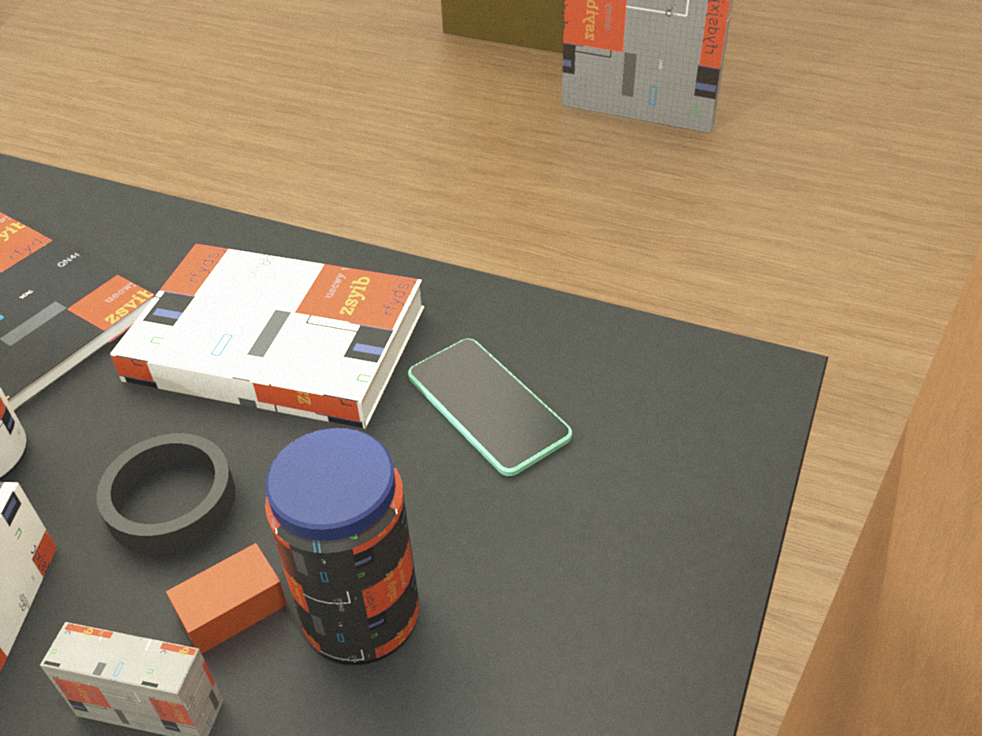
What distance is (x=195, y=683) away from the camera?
0.578 meters

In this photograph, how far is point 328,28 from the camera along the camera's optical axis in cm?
308.4

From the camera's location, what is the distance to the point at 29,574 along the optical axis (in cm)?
67.3

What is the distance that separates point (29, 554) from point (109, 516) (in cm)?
5.7

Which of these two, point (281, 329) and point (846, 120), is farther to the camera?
point (846, 120)

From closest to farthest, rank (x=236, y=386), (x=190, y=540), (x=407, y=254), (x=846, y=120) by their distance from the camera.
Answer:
(x=190, y=540) < (x=236, y=386) < (x=407, y=254) < (x=846, y=120)

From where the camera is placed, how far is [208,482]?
2.458 feet

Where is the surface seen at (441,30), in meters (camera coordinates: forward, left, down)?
(3.052, 0.155, -1.059)

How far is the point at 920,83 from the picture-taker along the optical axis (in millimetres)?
2749

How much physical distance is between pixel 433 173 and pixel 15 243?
1624 millimetres

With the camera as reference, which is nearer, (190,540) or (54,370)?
(190,540)

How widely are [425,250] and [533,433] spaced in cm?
155.1

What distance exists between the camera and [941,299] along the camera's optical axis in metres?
2.103

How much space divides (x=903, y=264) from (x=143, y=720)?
201.0 centimetres

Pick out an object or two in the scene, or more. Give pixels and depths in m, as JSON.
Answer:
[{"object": "phone", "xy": [490, 406], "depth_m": 0.786}, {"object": "jar", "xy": [344, 542], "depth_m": 0.546}]

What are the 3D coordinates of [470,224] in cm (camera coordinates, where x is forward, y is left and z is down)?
(233.8, 5.0, -34.5)

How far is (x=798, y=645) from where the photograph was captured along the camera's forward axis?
153.8cm

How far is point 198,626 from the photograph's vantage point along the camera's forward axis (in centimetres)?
62.9
